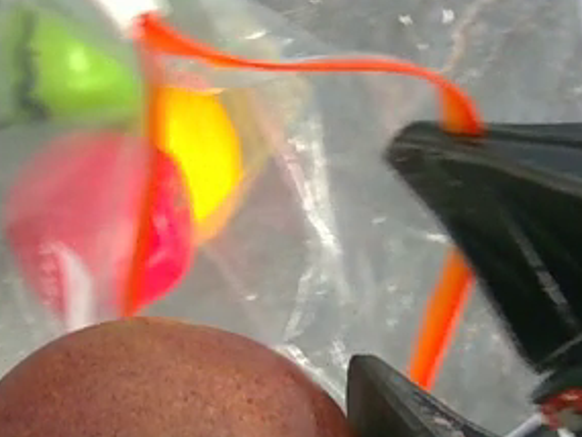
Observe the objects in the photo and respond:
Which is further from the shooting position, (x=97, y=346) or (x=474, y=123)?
(x=474, y=123)

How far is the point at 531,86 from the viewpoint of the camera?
0.675 meters

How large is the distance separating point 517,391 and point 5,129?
0.455 meters

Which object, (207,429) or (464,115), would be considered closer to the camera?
(207,429)

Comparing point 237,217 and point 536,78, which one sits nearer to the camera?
point 237,217

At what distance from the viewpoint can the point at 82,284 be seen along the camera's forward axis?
1.022 feet

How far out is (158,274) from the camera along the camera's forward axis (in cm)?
32.5

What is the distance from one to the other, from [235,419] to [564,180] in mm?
130

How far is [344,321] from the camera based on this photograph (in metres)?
0.522

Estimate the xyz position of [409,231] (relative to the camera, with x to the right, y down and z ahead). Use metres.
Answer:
(0.080, 0.010, 0.570)

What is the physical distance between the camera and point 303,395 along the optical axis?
0.384ft

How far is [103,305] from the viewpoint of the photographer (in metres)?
0.316

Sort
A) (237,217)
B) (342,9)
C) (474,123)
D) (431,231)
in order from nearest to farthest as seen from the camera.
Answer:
1. (474,123)
2. (237,217)
3. (342,9)
4. (431,231)

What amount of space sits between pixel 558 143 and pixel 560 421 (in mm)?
73

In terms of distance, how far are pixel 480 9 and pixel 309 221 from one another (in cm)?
24.2

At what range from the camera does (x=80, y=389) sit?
10.7cm

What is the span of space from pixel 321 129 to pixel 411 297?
139mm

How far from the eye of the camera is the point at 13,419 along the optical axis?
0.106 meters

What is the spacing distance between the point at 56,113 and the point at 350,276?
0.812 ft

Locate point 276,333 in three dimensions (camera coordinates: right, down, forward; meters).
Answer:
(-0.010, 0.070, 0.483)

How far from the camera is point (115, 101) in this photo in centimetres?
33.7

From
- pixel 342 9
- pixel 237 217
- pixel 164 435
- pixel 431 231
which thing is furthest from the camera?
pixel 431 231

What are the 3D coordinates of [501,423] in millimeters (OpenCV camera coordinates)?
(160, 159, 632)
